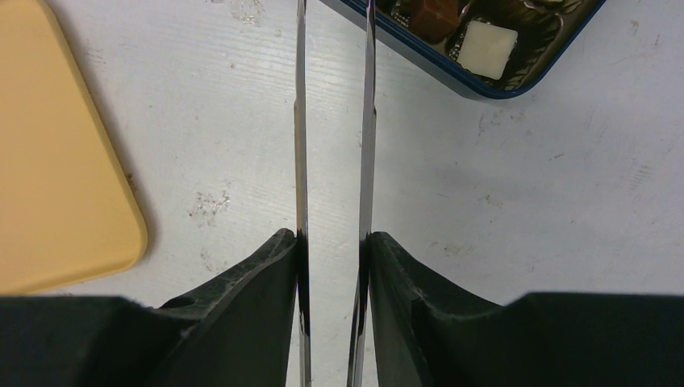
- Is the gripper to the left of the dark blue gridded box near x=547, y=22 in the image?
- yep
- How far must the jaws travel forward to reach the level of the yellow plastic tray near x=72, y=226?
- 8.3 centimeters
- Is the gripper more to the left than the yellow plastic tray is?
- nope
